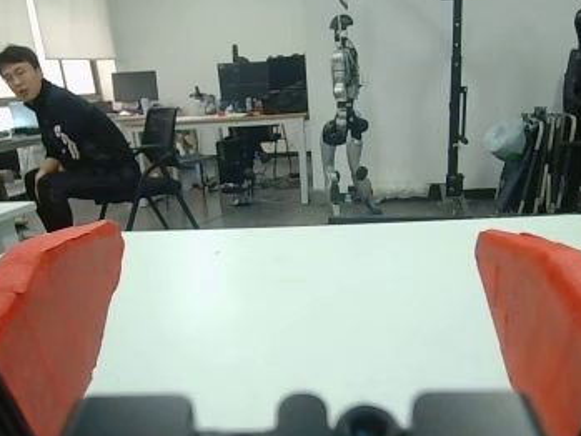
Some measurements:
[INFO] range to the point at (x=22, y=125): 328.8 cm.
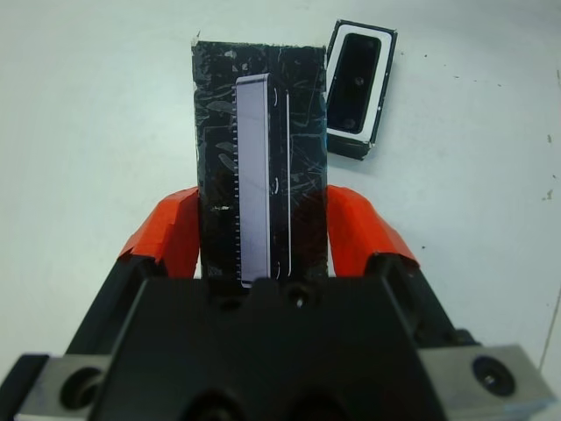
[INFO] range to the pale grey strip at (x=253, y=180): 10.8 cm.
